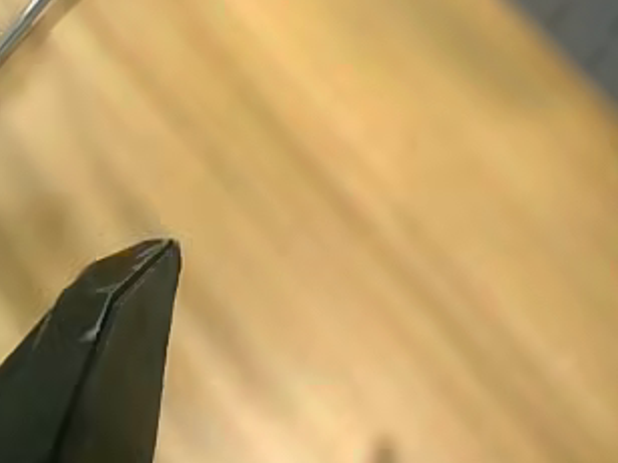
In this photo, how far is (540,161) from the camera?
0.307m

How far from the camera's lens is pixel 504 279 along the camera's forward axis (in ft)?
0.938

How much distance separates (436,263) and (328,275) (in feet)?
0.131

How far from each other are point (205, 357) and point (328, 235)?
0.201ft

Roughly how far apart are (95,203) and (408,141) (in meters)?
0.118

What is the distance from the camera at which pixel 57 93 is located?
11.69 inches

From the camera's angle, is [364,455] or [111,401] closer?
[111,401]

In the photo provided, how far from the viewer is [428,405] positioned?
265 millimetres

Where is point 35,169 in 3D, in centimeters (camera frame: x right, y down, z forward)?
(-9.6, -2.2, 28.4)

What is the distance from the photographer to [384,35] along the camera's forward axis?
0.323 metres

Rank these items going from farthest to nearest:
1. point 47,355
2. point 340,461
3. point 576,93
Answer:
point 576,93 → point 340,461 → point 47,355

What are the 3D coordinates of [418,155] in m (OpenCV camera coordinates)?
(0.042, -0.029, 0.303)

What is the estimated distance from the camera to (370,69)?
1.037ft

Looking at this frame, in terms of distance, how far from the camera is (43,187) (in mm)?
281

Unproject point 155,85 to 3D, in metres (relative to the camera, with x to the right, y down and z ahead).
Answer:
(-0.058, -0.056, 0.303)

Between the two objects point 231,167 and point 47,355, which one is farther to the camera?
point 231,167

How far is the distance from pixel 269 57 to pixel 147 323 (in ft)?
0.721

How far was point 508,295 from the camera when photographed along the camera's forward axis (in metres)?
0.283

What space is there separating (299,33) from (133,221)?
10.3 cm

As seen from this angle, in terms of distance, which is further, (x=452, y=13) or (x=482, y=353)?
(x=452, y=13)

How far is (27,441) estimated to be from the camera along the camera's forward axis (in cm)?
7.8

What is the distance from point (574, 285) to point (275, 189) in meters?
0.115

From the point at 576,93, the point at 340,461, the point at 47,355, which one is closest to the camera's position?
the point at 47,355
